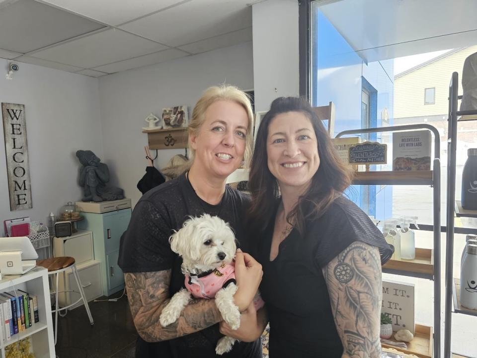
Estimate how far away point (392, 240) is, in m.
1.637
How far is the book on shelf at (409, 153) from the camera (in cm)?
155.8
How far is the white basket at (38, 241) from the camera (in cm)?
365.4
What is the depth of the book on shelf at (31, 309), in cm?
249.6
